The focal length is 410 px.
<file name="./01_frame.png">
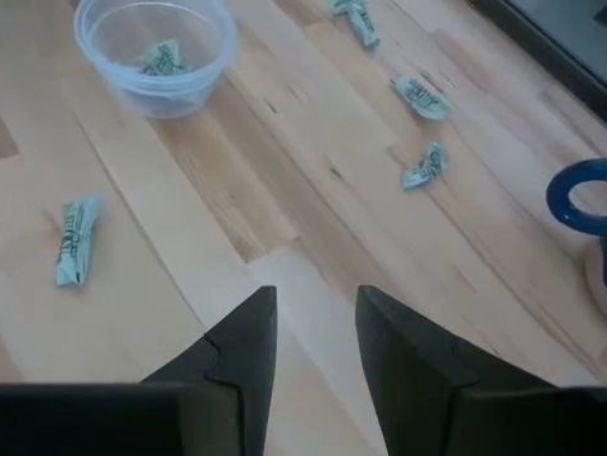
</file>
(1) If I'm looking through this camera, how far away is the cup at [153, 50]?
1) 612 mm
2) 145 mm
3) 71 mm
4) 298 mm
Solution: 4
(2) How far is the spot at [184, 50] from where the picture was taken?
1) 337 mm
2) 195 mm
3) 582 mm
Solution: 1
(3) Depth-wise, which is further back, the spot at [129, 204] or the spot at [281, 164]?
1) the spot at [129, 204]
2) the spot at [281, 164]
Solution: 2
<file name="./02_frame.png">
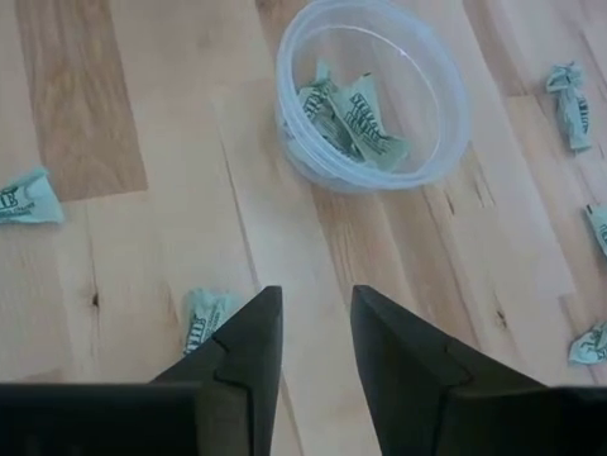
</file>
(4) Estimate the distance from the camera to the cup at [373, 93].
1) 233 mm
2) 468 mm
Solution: 1
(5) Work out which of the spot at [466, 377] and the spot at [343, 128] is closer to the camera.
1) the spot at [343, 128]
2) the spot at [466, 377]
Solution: 2
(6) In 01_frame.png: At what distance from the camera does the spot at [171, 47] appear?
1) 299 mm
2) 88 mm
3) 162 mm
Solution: 1
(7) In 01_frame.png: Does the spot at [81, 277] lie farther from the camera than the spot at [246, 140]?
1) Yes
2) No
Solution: 2
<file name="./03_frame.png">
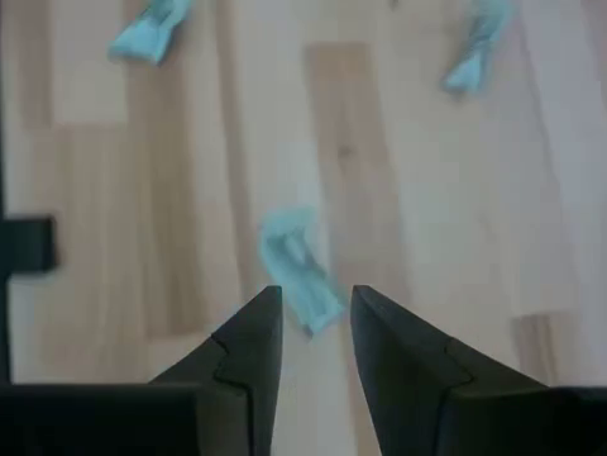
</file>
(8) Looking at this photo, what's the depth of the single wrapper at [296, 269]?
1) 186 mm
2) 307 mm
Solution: 1
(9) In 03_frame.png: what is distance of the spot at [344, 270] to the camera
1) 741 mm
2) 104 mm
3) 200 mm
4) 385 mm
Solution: 3
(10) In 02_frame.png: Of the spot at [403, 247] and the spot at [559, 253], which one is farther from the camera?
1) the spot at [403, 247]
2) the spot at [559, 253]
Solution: 2
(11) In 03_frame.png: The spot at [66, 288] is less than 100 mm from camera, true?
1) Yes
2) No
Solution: 2
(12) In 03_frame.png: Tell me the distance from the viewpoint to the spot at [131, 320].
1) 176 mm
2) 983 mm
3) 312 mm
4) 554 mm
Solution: 1
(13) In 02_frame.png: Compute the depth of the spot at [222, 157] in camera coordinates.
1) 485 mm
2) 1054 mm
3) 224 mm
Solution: 3
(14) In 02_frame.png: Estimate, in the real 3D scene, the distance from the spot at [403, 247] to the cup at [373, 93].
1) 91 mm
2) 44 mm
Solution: 1
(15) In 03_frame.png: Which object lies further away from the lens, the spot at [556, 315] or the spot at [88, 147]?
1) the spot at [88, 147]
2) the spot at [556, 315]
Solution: 2
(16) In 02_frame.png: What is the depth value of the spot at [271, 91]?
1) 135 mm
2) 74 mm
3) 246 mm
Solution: 3
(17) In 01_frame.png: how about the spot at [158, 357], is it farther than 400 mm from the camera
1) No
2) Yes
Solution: 1
